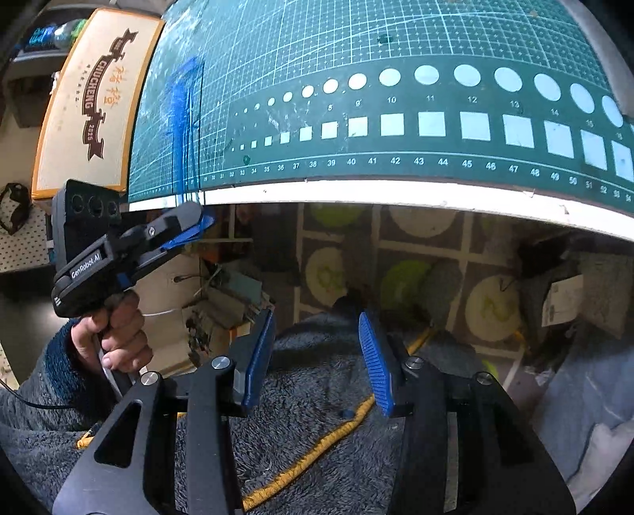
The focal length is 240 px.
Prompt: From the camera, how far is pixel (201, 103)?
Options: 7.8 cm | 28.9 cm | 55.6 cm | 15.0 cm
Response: 15.0 cm

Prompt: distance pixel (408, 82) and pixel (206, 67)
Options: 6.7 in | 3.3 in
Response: 6.7 in

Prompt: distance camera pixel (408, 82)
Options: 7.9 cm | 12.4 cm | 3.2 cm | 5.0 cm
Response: 7.9 cm

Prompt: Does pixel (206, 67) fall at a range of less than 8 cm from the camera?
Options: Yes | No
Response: No

